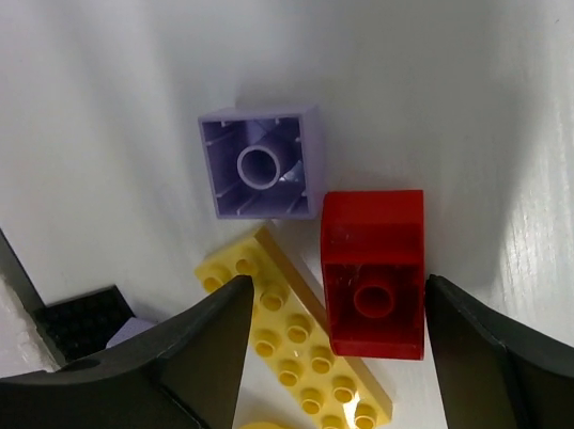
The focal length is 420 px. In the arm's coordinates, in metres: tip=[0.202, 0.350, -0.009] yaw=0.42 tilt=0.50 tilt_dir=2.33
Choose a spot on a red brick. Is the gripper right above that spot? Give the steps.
Red brick: at (372, 273)
Going straight down, the gripper lands at: (337, 286)
Offset right in the picture ~ 0.013 m
Offset up in the picture ~ 0.012 m
Picture right, in the arm's axes = (cos(yaw), sin(yaw)) = (cos(0.42), sin(0.42)) = (0.913, 0.408)
Picture up, in the arm's axes = (-sin(yaw), cos(yaw)) = (-0.408, 0.913)
Move = offset right * picture right + offset up * picture up = 0.013 * (0.913, 0.408) + 0.012 * (-0.408, 0.913) = (0.007, 0.016) m
Target = tip + move = (0.202, 0.350) + (0.007, 0.016) = (0.209, 0.366) m
Distance to move = sqrt(0.007**2 + 0.016**2) = 0.017 m
Lined up (within 0.02 m)? 0.017 < 0.02, so yes
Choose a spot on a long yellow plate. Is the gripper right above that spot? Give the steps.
Long yellow plate: at (295, 337)
Going straight down, the gripper lands at: (337, 286)
Offset right in the picture ~ -0.018 m
Offset up in the picture ~ -0.025 m
Picture right, in the arm's axes = (cos(yaw), sin(yaw)) = (cos(0.42), sin(0.42)) = (0.913, 0.408)
Picture up, in the arm's axes = (-sin(yaw), cos(yaw)) = (-0.408, 0.913)
Move = offset right * picture right + offset up * picture up = -0.018 * (0.913, 0.408) + (-0.025) * (-0.408, 0.913) = (-0.006, -0.030) m
Target = tip + move = (0.202, 0.350) + (-0.006, -0.030) = (0.196, 0.320) m
Distance to move = sqrt((-0.006)**2 + (-0.030)**2) = 0.031 m
Lined up (within 0.02 m)? 0.031 >= 0.02, so no
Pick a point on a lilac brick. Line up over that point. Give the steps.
Lilac brick: at (261, 163)
Going straight down, the gripper lands at: (337, 286)
Offset right in the picture ~ -0.021 m
Offset up in the picture ~ 0.046 m
Picture right, in the arm's axes = (cos(yaw), sin(yaw)) = (cos(0.42), sin(0.42)) = (0.913, 0.408)
Picture up, in the arm's axes = (-sin(yaw), cos(yaw)) = (-0.408, 0.913)
Move = offset right * picture right + offset up * picture up = -0.021 * (0.913, 0.408) + 0.046 * (-0.408, 0.913) = (-0.038, 0.033) m
Target = tip + move = (0.202, 0.350) + (-0.038, 0.033) = (0.164, 0.383) m
Distance to move = sqrt((-0.038)**2 + 0.033**2) = 0.050 m
Lined up before moving (within 0.02 m)? 0.050 >= 0.02, so no
